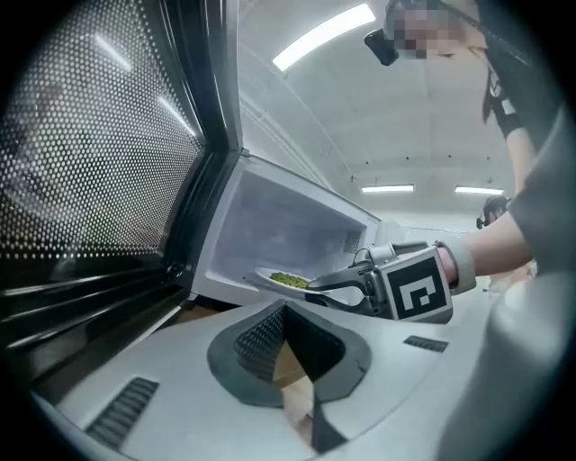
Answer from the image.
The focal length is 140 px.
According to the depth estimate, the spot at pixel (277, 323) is 87mm from the camera.
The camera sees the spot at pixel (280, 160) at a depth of 2704mm.
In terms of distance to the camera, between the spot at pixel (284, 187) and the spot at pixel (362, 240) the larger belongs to the spot at pixel (362, 240).
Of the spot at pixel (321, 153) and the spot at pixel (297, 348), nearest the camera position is the spot at pixel (297, 348).
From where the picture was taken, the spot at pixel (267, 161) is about 212mm away.
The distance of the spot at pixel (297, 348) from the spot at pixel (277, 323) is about 24mm.
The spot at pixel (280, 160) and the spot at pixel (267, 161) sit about 2853mm from each other.
